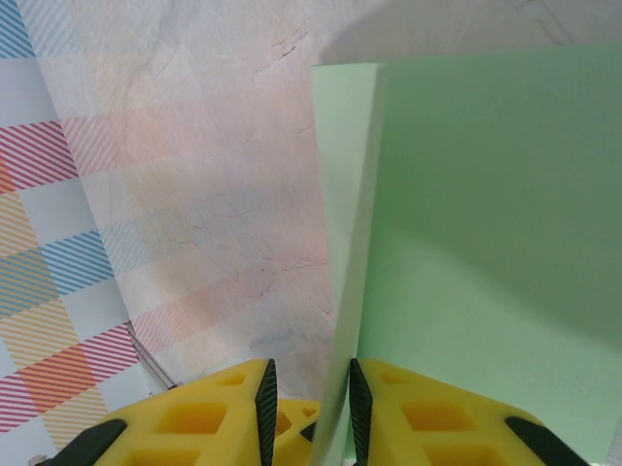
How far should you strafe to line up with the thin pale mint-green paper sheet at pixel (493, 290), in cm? 4.9 cm right or so.
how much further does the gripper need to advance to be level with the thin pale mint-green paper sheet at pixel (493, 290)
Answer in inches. 0.7 in ahead.
